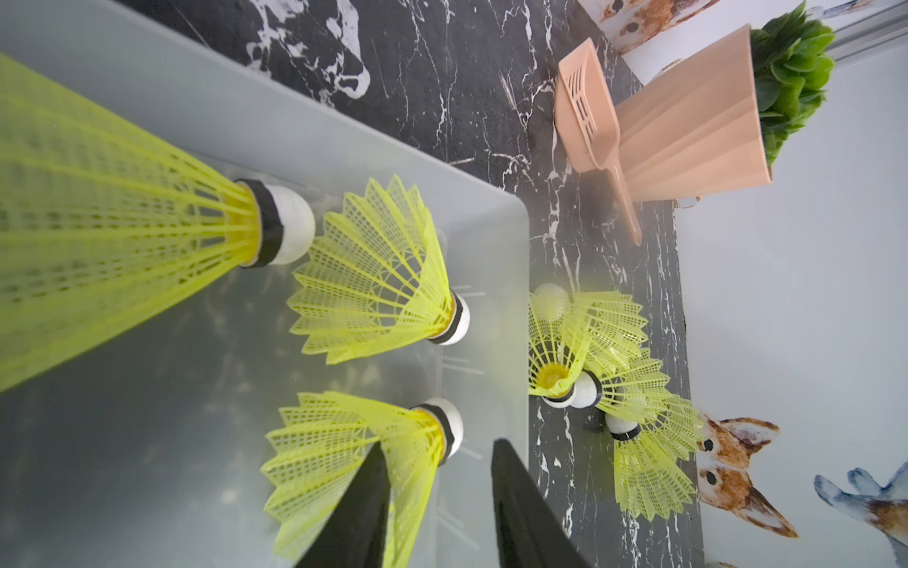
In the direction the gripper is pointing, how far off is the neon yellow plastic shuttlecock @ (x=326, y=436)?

Estimated 2.3 cm.

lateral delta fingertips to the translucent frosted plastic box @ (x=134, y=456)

9.4 cm left, roughly.

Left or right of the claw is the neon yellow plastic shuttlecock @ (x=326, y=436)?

Hmm, left.

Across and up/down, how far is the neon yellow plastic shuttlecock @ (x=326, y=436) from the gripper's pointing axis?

Shift 4.7 cm left and 2.2 cm down.

